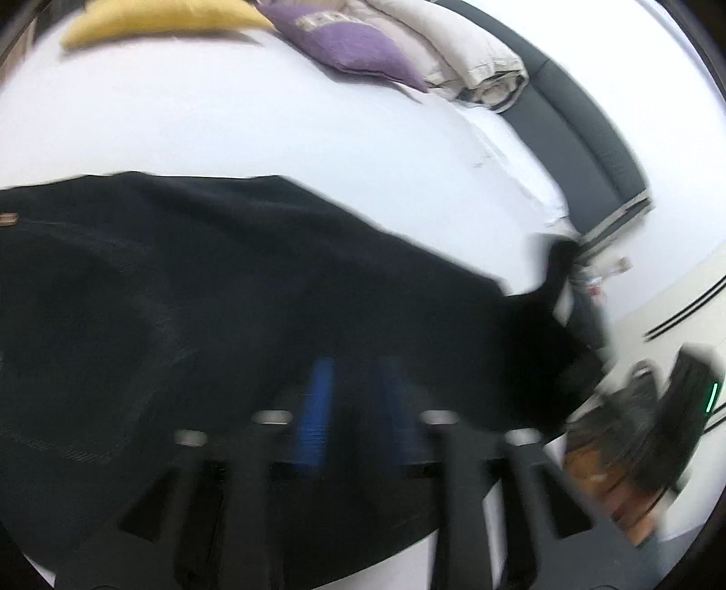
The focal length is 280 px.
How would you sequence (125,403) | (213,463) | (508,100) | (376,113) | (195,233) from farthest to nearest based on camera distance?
(508,100) → (376,113) → (195,233) → (125,403) → (213,463)

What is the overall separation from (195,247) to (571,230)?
5.355 feet

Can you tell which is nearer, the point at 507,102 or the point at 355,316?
the point at 355,316

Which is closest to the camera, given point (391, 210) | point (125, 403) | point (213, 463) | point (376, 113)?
point (213, 463)

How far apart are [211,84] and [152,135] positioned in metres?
0.150

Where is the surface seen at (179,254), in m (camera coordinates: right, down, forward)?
(-0.091, -0.020, 0.127)

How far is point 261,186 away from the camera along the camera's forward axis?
17.4 cm

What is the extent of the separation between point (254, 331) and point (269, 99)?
326 mm

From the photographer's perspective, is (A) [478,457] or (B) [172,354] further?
(B) [172,354]

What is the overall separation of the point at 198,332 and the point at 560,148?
173.5 cm

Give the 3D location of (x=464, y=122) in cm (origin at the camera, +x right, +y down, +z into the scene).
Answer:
(46.5, -72.3, 96.6)

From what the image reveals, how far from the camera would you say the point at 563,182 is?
1131 millimetres

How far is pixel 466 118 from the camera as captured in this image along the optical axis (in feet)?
3.254

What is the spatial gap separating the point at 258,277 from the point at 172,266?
49 mm

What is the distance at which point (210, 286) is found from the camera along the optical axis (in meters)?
0.130

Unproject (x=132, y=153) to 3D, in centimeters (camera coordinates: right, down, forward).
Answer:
(-18.5, -11.7, 15.7)

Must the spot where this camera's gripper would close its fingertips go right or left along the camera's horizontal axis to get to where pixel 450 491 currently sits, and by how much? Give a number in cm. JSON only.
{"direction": "right", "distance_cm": 2.1}

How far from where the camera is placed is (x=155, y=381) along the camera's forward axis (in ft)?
0.309

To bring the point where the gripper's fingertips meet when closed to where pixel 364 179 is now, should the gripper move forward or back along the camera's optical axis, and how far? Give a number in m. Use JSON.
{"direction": "forward", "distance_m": 0.171}

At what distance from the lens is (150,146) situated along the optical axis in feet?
0.559

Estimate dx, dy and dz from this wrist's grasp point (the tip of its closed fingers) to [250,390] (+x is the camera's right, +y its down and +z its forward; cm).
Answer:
(-4.7, 0.9, -1.3)

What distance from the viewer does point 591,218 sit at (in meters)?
1.101

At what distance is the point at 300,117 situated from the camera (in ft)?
1.002

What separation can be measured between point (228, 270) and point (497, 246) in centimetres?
42.9

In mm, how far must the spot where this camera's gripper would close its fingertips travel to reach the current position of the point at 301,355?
29

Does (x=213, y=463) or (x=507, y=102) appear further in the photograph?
(x=507, y=102)

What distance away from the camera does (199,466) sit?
0.172ft
